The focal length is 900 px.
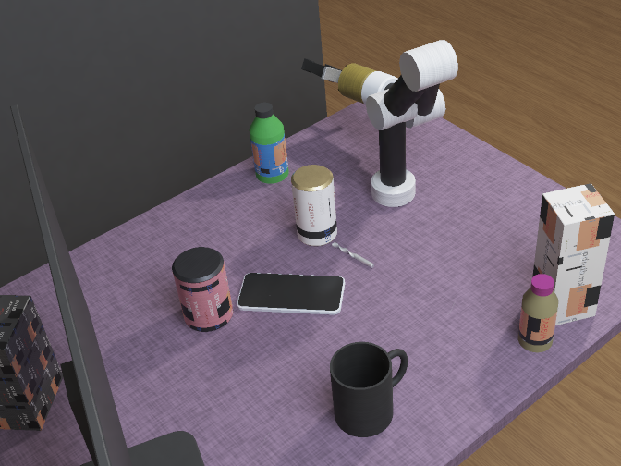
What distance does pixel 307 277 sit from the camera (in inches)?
55.26

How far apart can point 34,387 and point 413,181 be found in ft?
2.252

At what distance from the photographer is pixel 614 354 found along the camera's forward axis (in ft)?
7.786

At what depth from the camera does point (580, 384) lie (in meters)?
2.310

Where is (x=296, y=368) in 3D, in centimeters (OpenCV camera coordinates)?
(-2.0, 19.1, 128.0)

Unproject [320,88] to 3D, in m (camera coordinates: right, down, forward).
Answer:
(0.022, -0.322, 2.015)

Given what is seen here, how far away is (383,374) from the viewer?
1.194 meters

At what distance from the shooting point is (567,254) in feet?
3.960

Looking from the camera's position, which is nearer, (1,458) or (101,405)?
(101,405)

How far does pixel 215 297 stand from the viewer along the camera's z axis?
1.304m

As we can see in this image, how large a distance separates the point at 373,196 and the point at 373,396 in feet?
1.596

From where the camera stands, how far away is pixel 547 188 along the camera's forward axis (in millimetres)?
1534

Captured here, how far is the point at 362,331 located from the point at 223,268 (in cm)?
22.3

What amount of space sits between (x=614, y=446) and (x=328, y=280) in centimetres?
113.5

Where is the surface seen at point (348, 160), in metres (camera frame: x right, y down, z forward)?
(0.069, -0.131, 1.635)

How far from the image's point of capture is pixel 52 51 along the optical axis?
5.112 ft

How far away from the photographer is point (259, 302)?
1.371 meters

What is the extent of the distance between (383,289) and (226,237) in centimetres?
28.8

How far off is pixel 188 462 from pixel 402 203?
584 millimetres
